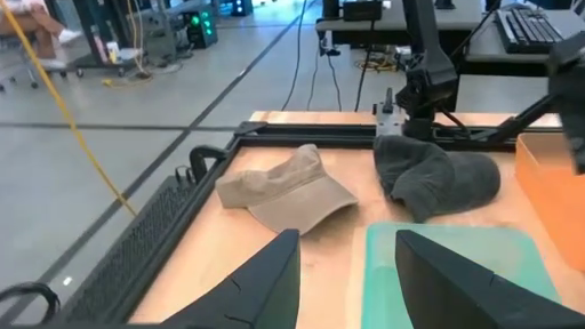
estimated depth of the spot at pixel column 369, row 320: 0.40 meters
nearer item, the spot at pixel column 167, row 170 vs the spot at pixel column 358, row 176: the spot at pixel column 358, row 176
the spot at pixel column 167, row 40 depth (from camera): 4.75 meters
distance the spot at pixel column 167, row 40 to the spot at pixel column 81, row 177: 2.77 meters
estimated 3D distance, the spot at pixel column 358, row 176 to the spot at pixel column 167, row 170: 2.09 meters
